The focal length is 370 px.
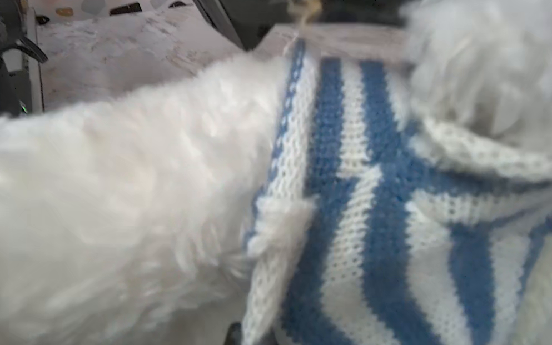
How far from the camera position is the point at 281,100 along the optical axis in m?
0.091

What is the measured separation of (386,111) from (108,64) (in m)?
0.440

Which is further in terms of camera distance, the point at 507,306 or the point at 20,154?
the point at 507,306

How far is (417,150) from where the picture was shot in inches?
3.26

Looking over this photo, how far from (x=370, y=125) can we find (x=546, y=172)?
33mm

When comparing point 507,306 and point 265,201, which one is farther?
point 507,306

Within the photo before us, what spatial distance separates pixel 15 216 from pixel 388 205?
75 millimetres

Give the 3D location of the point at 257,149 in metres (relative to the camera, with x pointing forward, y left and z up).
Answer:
(0.090, 0.005, 0.006)

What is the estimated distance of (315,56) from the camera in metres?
0.094

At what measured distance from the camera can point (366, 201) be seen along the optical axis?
86mm

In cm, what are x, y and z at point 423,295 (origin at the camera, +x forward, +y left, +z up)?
(9.4, -3.4, -2.6)

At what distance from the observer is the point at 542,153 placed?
69 millimetres

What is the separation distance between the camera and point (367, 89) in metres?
0.090

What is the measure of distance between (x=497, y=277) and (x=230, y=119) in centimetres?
7.6

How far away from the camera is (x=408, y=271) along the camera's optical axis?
8.9 cm

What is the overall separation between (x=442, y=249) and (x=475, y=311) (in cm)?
2.3

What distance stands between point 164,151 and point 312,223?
37mm

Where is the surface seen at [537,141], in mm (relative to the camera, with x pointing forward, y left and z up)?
(69, -45, 6)

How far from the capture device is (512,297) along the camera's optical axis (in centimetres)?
10.3

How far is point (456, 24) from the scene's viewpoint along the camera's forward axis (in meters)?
0.071

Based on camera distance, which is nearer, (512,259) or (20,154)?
(20,154)
